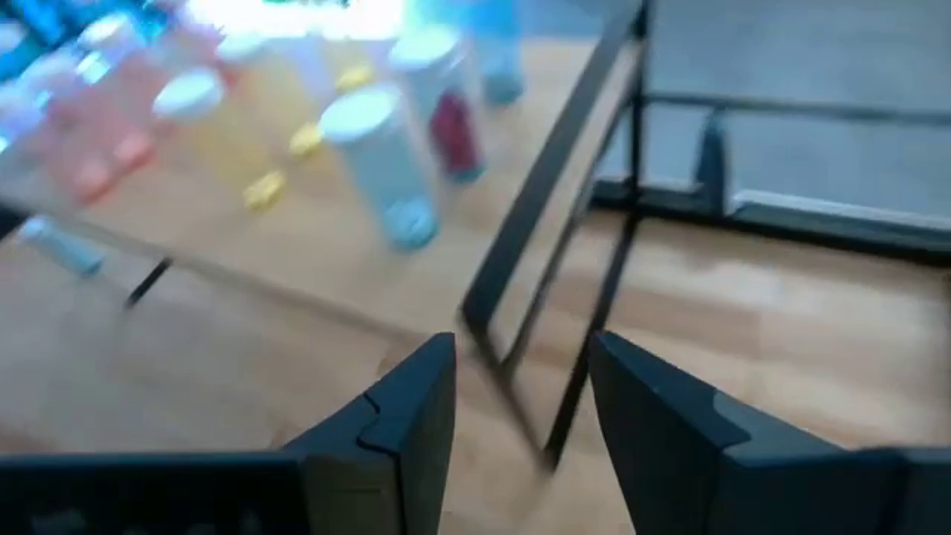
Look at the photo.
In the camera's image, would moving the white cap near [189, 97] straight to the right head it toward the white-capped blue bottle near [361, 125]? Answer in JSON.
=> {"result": "yes"}
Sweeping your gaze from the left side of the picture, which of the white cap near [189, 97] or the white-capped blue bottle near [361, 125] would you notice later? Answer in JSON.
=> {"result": "the white-capped blue bottle"}
